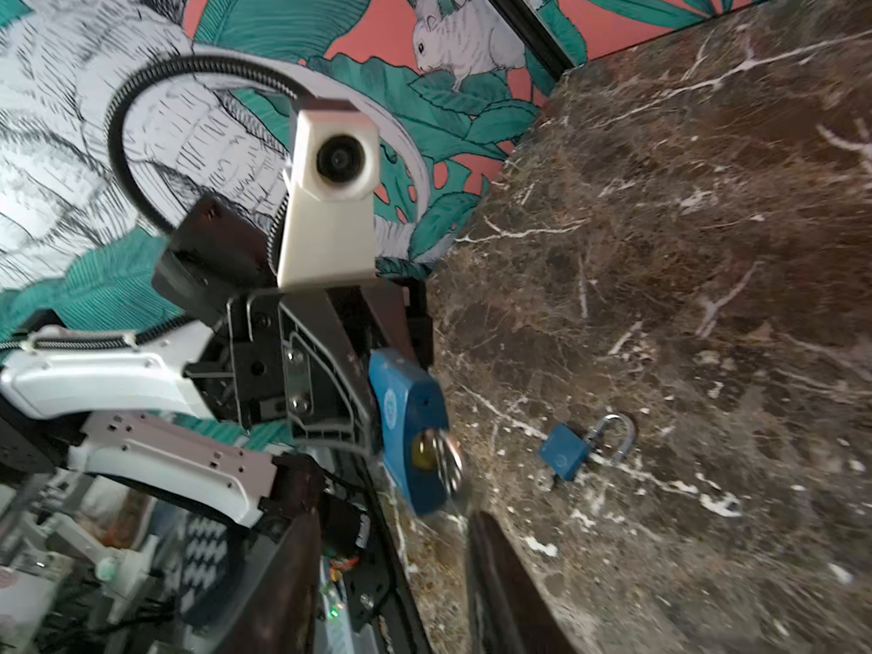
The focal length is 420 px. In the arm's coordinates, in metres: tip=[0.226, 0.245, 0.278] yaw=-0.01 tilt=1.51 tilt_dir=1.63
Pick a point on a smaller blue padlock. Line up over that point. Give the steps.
Smaller blue padlock: pixel (564, 457)
Going straight down, the gripper lands: below the image
Offset right in the image: about -0.047 m
Offset up in the image: about 0.179 m
Image right, in the arm's axes = (cos(yaw), sin(yaw)) = (cos(-0.01), sin(-0.01)) = (1.000, -0.010)
Image up, in the arm's axes = (-sin(yaw), cos(yaw)) = (0.010, 1.000)
Move = offset right * image right + offset up * image up = -0.047 * (1.000, -0.010) + 0.179 * (0.010, 1.000) = (-0.045, 0.179) m
Goal = tip + move = (0.226, 0.245) + (-0.045, 0.179) = (0.181, 0.424) m
Length of the move = sqrt((-0.045)^2 + 0.179^2) = 0.185 m
Already lined up (within 0.02 m)? 0.185 >= 0.02, so no
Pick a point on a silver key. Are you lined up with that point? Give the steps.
Silver key: pixel (444, 457)
Going straight down, the gripper lands: below the image
Offset right in the image: about 0.008 m
Offset up in the image: about 0.022 m
Image right, in the arm's axes = (cos(yaw), sin(yaw)) = (cos(-0.01), sin(-0.01)) = (1.000, -0.010)
Image up, in the arm's axes = (-sin(yaw), cos(yaw)) = (0.010, 1.000)
Move = offset right * image right + offset up * image up = 0.008 * (1.000, -0.010) + 0.022 * (0.010, 1.000) = (0.008, 0.022) m
Goal = tip + move = (0.226, 0.245) + (0.008, 0.022) = (0.234, 0.267) m
Length of the move = sqrt(0.008^2 + 0.022^2) = 0.023 m
Lined up (within 0.02 m)? 0.023 >= 0.02, so no
